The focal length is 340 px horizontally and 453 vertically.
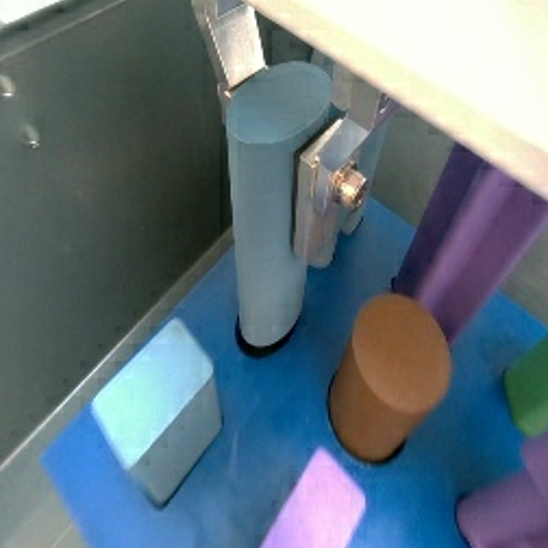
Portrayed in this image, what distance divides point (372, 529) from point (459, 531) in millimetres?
40

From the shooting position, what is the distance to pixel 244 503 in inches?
6.12

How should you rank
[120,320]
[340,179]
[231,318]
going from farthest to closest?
[120,320] > [231,318] > [340,179]

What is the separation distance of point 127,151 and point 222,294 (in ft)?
0.298

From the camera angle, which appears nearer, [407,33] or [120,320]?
[407,33]

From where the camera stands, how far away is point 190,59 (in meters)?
0.224

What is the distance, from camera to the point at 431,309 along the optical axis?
184 mm

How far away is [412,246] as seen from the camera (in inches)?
7.57

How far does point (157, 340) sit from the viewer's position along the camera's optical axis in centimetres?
13.5

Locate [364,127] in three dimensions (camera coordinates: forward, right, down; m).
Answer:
(0.101, 0.027, -0.033)

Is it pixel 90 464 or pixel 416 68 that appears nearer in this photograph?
pixel 416 68

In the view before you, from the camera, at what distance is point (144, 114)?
212 millimetres

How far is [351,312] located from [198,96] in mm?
152

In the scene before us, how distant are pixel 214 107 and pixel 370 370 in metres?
0.187

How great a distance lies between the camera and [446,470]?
6.61 inches

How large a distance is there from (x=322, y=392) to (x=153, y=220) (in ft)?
0.478

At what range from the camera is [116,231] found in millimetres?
218

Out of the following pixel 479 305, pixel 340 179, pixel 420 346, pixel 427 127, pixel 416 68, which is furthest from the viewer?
pixel 427 127

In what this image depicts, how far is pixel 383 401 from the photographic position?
13.0 centimetres

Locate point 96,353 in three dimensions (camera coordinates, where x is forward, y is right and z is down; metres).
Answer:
(0.229, -0.122, 0.041)

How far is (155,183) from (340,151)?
6.41 inches

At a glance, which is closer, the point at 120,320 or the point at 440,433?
the point at 440,433

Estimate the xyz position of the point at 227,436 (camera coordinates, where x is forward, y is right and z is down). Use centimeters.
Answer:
(16.9, -2.3, 6.1)
